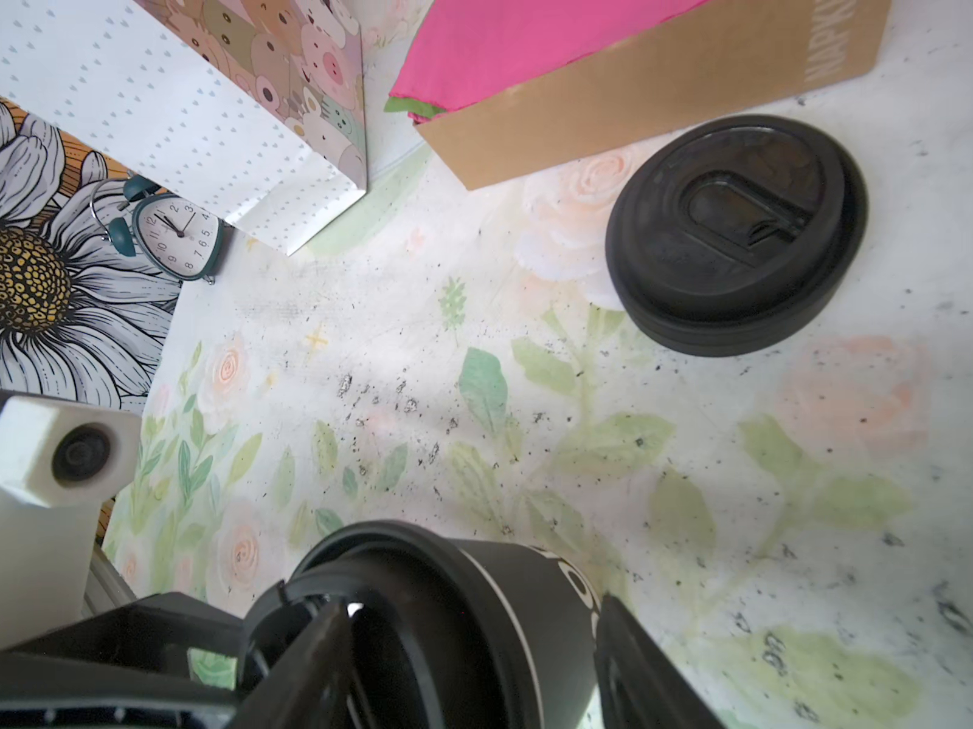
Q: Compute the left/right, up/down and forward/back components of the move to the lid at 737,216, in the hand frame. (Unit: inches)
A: Right: 3.9 in, then up: 2.8 in, then forward: 4.0 in.
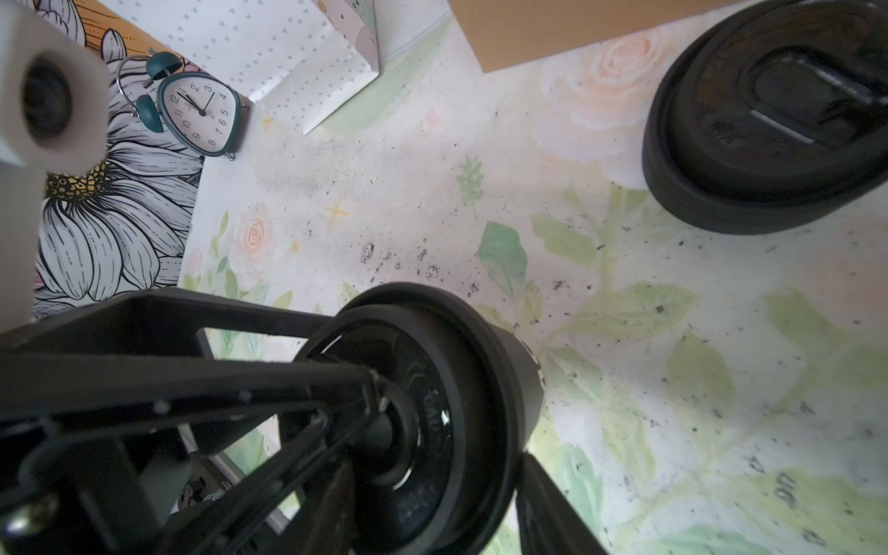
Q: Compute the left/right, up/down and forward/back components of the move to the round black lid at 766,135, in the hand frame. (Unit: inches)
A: Right: 5.0 in, then up: 3.3 in, then forward: 2.8 in.
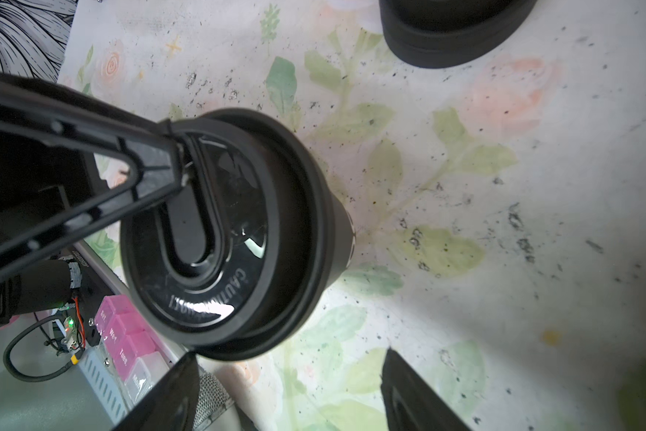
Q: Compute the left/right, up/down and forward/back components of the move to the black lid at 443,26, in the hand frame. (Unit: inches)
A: Right: 3.3 in, then up: 4.6 in, then forward: 4.3 in.
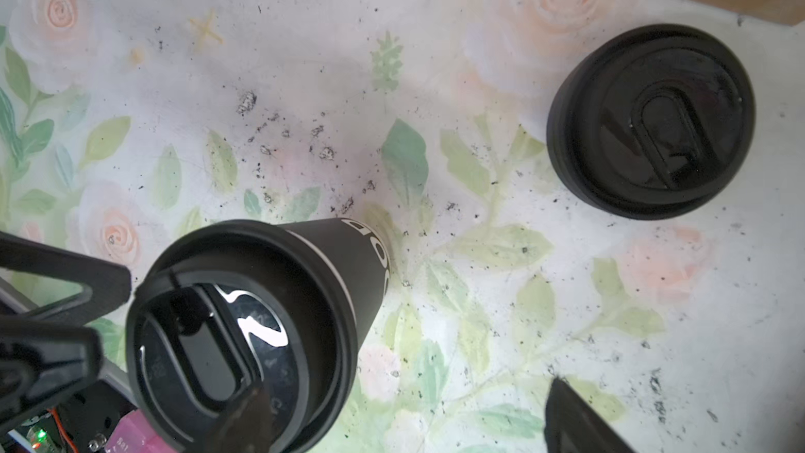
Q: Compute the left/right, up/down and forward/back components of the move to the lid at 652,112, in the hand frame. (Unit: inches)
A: Right: 4.5 in, then up: 1.9 in, then forward: 4.0 in.
